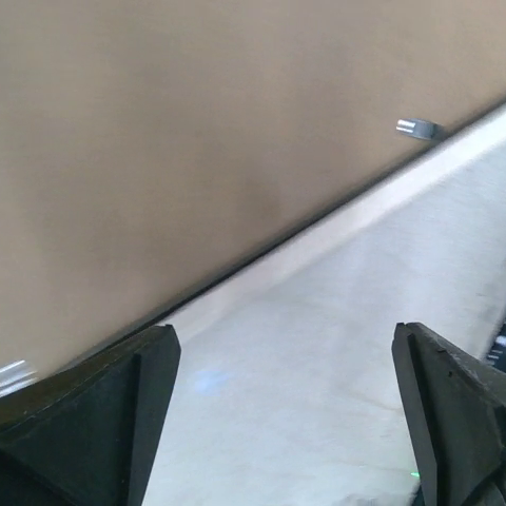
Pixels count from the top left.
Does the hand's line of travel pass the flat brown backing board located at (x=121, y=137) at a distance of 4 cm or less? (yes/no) no
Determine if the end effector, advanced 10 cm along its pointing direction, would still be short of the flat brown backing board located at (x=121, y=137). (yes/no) no
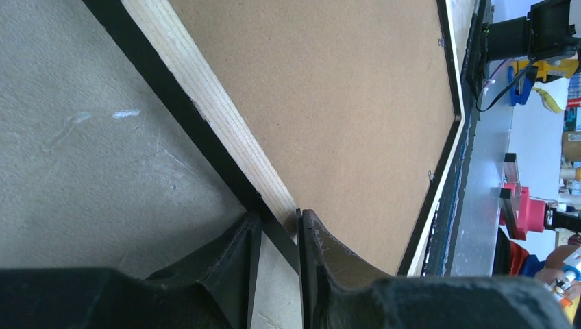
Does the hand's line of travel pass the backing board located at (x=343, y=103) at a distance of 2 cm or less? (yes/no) no
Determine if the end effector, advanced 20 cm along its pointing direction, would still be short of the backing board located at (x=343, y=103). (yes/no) no
